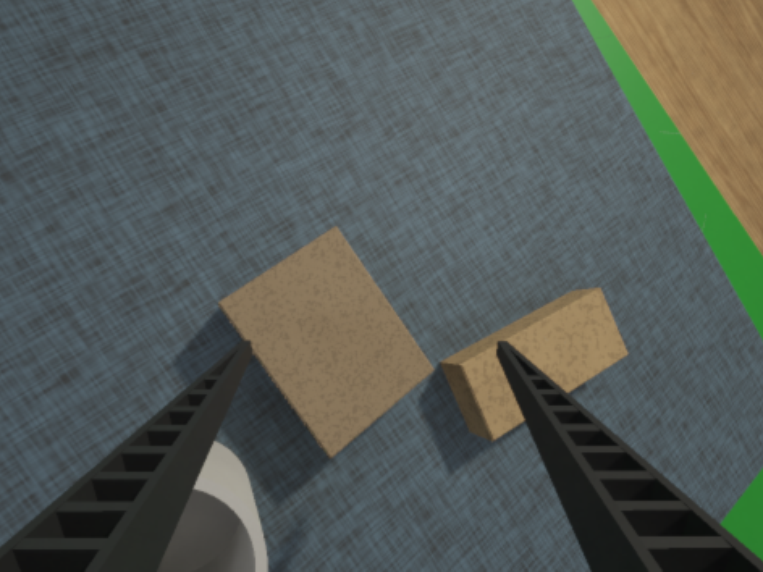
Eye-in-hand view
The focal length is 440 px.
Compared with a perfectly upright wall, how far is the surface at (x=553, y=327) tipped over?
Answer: 89°
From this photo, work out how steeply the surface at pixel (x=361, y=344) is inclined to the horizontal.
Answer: 0°
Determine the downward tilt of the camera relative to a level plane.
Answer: 70°
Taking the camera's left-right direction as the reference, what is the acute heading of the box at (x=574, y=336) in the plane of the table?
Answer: 25°
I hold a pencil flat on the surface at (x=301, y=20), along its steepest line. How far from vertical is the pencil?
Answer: 90°
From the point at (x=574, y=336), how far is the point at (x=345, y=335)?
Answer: 4.6 in
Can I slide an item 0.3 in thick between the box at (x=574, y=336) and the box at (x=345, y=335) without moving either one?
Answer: yep
